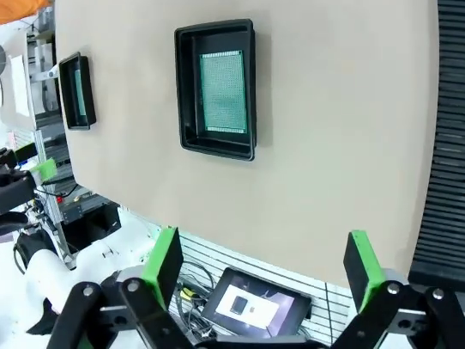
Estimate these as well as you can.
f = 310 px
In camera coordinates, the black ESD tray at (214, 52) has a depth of 438 millimetres.
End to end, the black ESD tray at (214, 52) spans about 191 millimetres.
